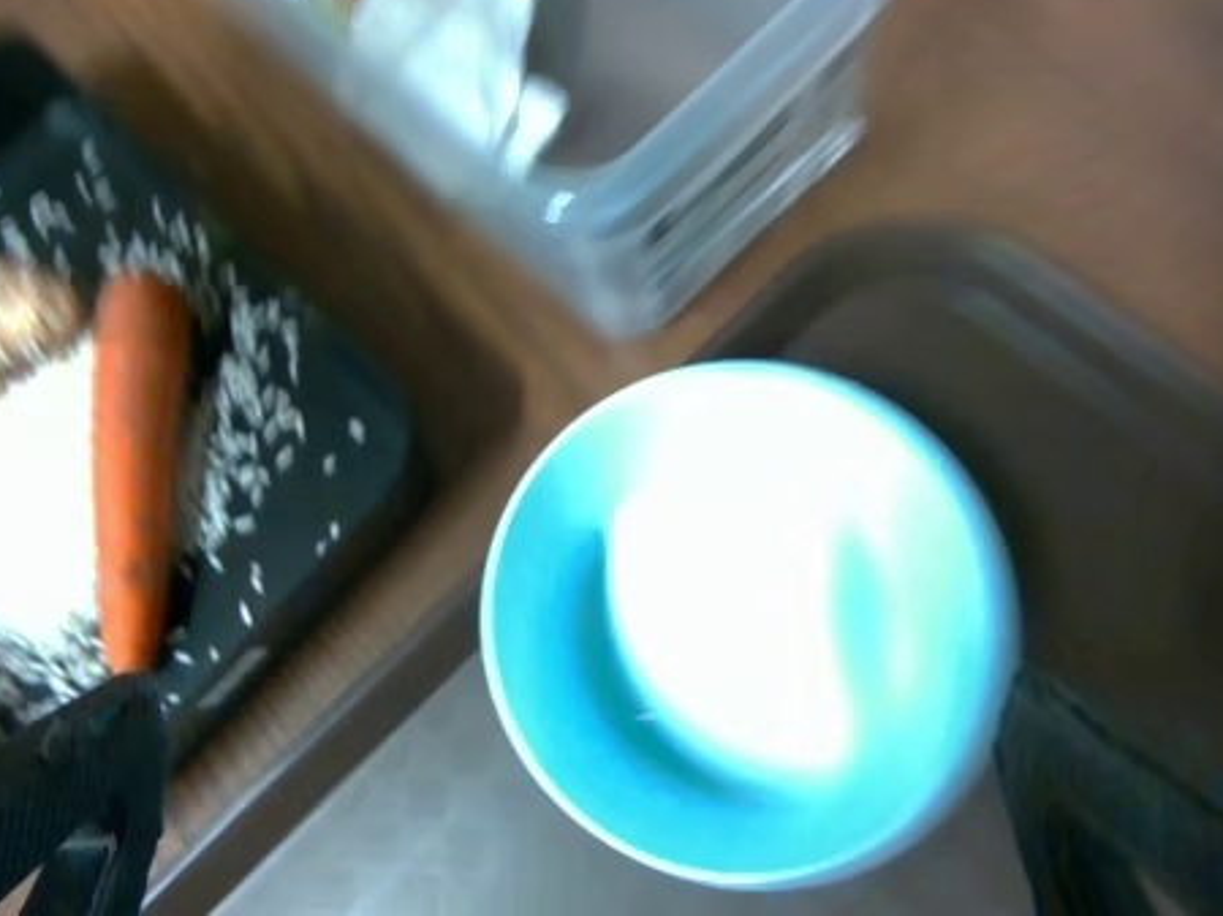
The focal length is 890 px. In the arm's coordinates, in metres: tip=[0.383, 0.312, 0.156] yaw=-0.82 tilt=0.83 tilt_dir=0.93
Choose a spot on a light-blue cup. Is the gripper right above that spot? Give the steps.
Light-blue cup: at (735, 822)
Where the gripper would land: (693, 764)
Offset right in the picture ≈ 0.010 m
Offset up in the picture ≈ -0.014 m
Picture right, in the arm's axes = (cos(yaw), sin(yaw)) = (cos(-0.82), sin(-0.82)) = (0.682, -0.731)
Picture up, in the arm's axes = (-sin(yaw), cos(yaw)) = (0.731, 0.682)
Move = offset right · picture right + offset up · picture up = 0.010 · (0.682, -0.731) + (-0.014) · (0.731, 0.682) = (-0.003, -0.017) m
Goal = tip + move = (0.383, 0.312) + (-0.003, -0.017) = (0.380, 0.295) m
Length of the move = √((-0.003)² + (-0.017)²) = 0.017 m
Lined up (within 0.02 m)? 0.017 < 0.02, so yes
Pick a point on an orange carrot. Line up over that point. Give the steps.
Orange carrot: at (142, 305)
Where the gripper would land: (693, 764)
Offset right in the picture ≈ -0.175 m
Offset up in the picture ≈ 0.141 m
Picture right, in the arm's axes = (cos(yaw), sin(yaw)) = (cos(-0.82), sin(-0.82)) = (0.682, -0.731)
Picture up, in the arm's axes = (-sin(yaw), cos(yaw)) = (0.731, 0.682)
Move = offset right · picture right + offset up · picture up = -0.175 · (0.682, -0.731) + 0.141 · (0.731, 0.682) = (-0.016, 0.224) m
Goal = tip + move = (0.383, 0.312) + (-0.016, 0.224) = (0.367, 0.536) m
Length of the move = √((-0.016)² + 0.224²) = 0.225 m
Lined up already (within 0.02 m)? 0.225 ≥ 0.02, so no
